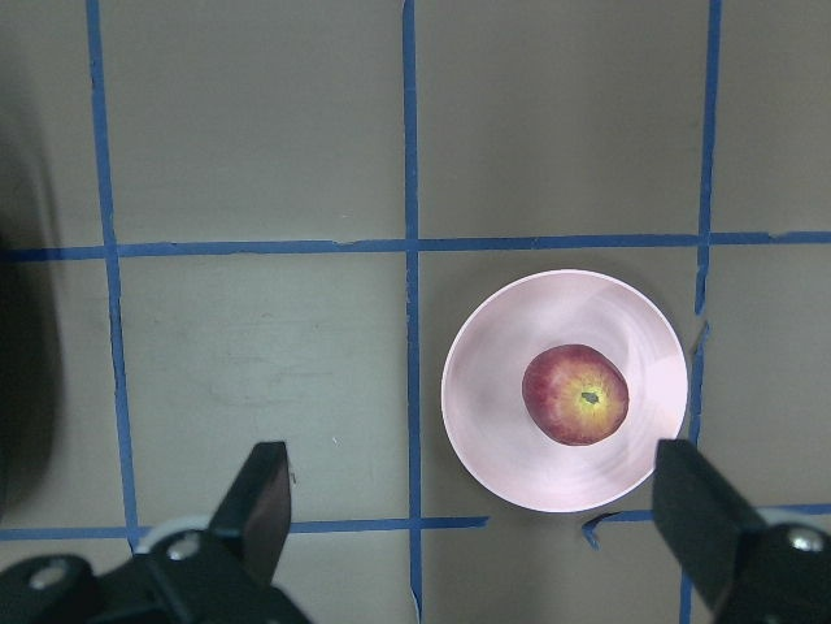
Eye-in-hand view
end effector lateral offset to the apple at column 575, row 393: 0.089 metres to the right.
the plate at column 569, row 306 lateral displacement from the jaws: 0.097 metres to the right.
forward gap from the fingertips along the gripper's axis to the plate at column 569, row 306: 0.338 metres.
the apple at column 575, row 393 z-depth: 0.433 metres.
